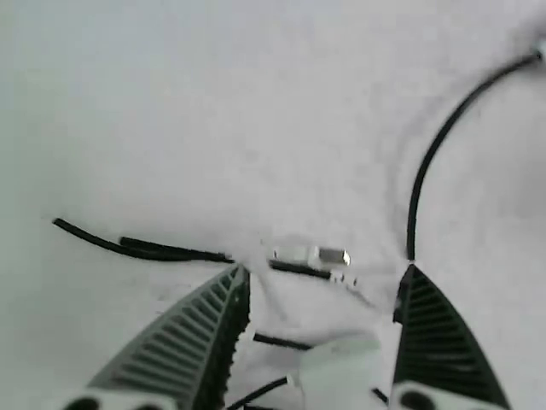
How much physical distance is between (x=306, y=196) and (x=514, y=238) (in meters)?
0.111

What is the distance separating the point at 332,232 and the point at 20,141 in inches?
7.22

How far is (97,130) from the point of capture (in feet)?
0.700

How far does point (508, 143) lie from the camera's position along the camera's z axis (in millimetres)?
192

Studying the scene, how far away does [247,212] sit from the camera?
0.218 meters

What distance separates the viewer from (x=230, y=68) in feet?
0.650

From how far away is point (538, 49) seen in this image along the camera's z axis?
0.177 meters

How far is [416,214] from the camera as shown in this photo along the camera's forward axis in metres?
0.207

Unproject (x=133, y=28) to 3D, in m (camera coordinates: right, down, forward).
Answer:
(-0.067, -0.087, 0.198)

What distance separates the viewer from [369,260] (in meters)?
0.219

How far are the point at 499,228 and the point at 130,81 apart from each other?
20.9 centimetres

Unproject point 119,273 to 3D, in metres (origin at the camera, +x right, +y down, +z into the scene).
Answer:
(-0.089, 0.045, 0.237)

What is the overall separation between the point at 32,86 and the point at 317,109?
0.507 ft

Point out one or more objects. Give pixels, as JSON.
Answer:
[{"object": "black cable", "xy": [426, 161]}]

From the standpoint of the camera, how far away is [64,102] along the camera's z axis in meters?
0.212
